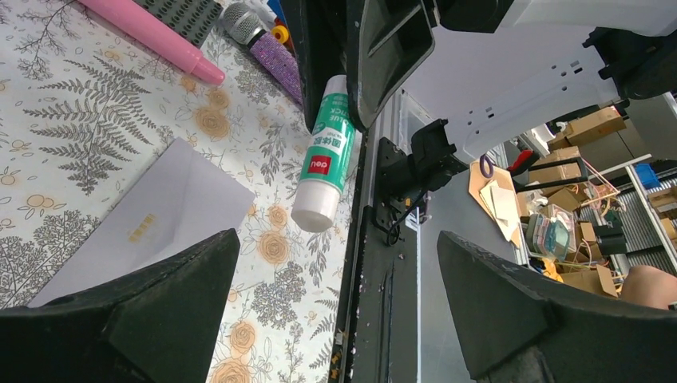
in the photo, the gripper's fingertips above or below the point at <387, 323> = above
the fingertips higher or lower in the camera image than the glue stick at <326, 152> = lower
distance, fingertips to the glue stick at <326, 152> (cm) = 4
